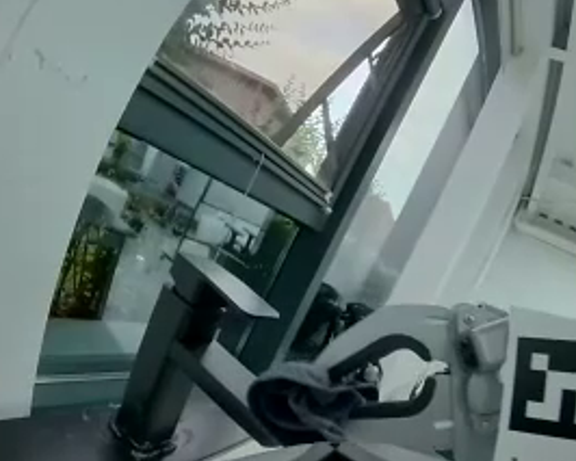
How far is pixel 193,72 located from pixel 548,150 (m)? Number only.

3.1

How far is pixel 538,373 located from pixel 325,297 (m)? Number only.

1.4

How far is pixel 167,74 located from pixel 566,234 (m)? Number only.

4.4

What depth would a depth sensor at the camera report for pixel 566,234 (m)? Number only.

3.2

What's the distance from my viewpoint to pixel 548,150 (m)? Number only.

2.4

